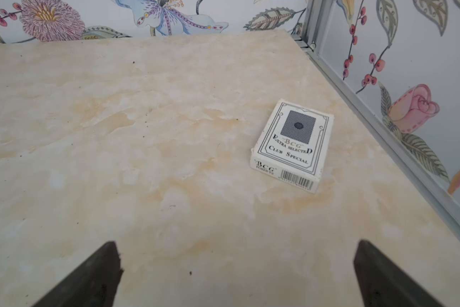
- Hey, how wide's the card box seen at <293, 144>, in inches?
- 2.6 in.
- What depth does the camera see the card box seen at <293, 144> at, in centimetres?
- 23.8 cm.
